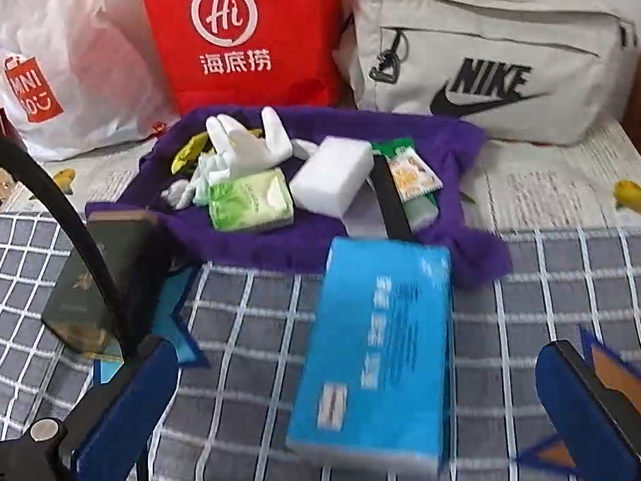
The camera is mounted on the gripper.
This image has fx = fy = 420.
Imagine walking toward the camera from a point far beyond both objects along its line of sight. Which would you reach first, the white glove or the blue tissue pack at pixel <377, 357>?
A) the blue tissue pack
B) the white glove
B) the white glove

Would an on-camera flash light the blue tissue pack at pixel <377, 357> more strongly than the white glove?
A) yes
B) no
A) yes

